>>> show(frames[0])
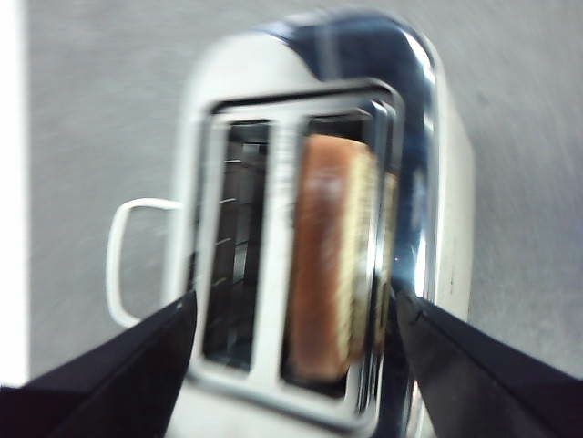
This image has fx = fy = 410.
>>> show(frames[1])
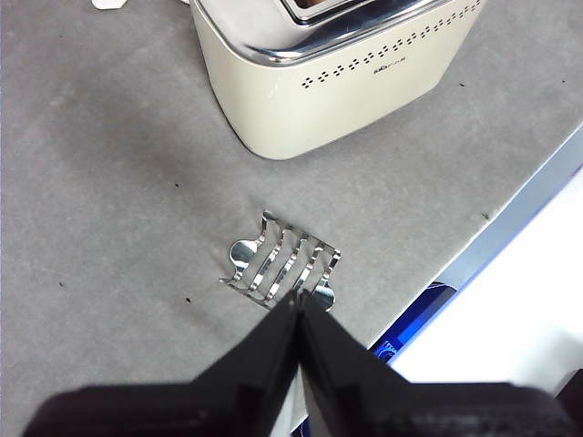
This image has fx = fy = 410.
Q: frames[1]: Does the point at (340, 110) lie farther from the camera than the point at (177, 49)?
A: No.
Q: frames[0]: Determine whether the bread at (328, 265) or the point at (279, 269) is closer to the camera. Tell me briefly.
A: That would be the bread at (328, 265).
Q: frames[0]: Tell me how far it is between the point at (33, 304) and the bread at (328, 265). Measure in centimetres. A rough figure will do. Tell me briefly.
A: Approximately 62cm.
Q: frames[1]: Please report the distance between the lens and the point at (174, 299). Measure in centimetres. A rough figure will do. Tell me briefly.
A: The point at (174, 299) sits about 40cm away.
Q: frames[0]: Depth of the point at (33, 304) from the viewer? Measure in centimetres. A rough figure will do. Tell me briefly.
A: That's 63cm.
